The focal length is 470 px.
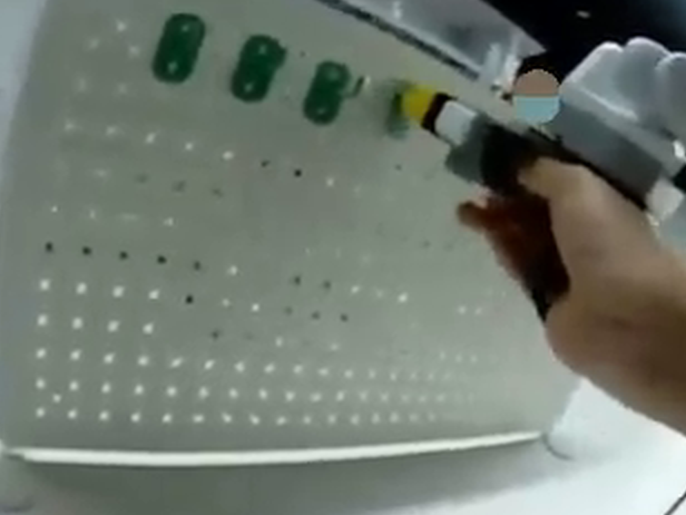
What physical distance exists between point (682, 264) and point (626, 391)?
59 millimetres

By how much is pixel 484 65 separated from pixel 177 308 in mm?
2803

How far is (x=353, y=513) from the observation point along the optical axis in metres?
0.370

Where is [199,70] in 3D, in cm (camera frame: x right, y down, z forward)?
(-8.7, -11.9, 26.9)

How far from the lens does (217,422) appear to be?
14.37 inches

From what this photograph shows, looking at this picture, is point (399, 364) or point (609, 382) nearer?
point (609, 382)

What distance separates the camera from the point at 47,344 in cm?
27.8

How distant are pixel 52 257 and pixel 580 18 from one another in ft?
12.072

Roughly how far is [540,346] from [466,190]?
0.256 meters

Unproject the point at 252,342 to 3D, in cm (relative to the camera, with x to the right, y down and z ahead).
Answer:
(-7.0, 6.4, 35.6)

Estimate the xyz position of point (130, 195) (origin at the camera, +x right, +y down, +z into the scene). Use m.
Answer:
(-0.133, -0.043, 0.277)

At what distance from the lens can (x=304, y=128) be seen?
315 millimetres

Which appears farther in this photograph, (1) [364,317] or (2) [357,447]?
(2) [357,447]

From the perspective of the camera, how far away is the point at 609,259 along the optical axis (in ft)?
0.547

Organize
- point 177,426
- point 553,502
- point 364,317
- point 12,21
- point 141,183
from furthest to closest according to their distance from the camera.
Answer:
1. point 12,21
2. point 553,502
3. point 364,317
4. point 177,426
5. point 141,183

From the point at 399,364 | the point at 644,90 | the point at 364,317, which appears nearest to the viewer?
the point at 644,90

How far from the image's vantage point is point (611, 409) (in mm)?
871

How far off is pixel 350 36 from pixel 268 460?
14.31 inches

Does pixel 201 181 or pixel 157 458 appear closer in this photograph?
pixel 201 181

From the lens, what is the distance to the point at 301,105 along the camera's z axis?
1.011 feet

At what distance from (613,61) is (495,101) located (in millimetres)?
203

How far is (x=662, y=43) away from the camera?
2683 mm

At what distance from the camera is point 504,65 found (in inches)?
106.51
